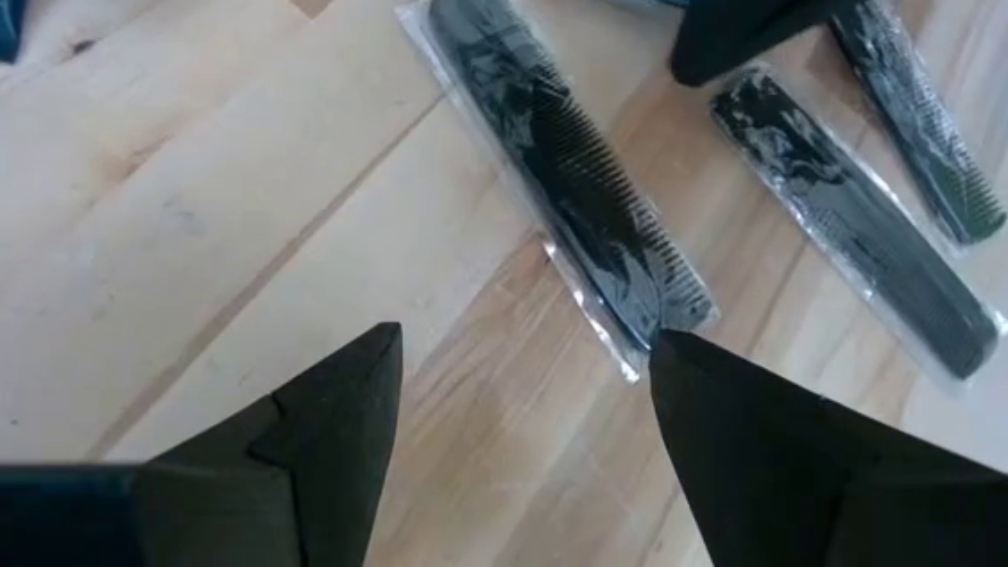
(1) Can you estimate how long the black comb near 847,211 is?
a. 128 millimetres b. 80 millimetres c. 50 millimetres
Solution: a.
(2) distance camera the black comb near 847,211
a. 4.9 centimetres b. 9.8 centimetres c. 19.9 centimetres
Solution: c.
